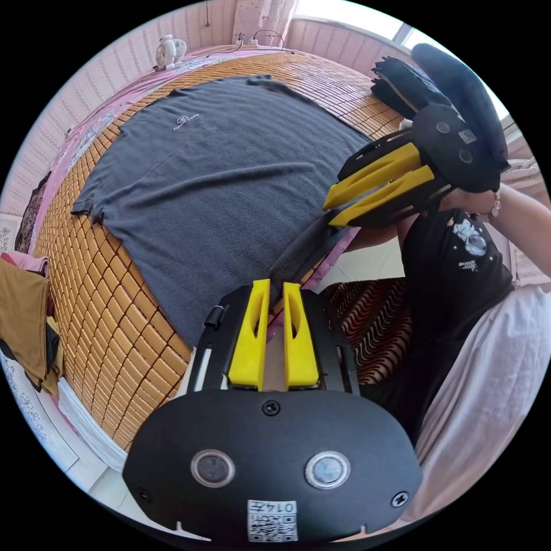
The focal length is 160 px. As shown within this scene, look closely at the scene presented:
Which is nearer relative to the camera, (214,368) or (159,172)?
(214,368)

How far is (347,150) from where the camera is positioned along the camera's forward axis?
214mm

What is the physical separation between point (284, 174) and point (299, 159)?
4.2 centimetres

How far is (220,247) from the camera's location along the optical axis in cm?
18.3

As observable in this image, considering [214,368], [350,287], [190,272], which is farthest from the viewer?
[350,287]

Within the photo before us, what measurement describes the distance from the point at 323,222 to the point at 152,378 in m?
0.313

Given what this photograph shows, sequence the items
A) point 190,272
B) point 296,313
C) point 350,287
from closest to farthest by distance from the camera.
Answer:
point 296,313 < point 190,272 < point 350,287

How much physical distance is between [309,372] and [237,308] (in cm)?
5.4

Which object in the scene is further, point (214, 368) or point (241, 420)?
point (214, 368)

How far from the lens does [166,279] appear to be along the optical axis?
0.572 ft

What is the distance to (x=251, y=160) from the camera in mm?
196

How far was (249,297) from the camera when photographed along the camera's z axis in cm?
10.4

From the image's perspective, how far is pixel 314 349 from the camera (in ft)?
0.241

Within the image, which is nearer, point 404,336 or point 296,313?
point 296,313

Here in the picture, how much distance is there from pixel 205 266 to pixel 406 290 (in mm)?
351

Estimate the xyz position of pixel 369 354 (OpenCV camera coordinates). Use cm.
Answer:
(17.3, 13.8, 25.8)

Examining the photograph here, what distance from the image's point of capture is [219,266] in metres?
0.181

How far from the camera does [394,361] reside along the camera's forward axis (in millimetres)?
209

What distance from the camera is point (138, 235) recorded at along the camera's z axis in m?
0.173

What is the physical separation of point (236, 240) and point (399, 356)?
30.9 centimetres

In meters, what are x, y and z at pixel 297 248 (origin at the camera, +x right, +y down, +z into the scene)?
(0.024, -0.038, 0.189)

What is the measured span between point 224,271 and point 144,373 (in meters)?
0.191

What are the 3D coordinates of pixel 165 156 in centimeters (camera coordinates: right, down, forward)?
(-19.2, -21.4, 18.7)
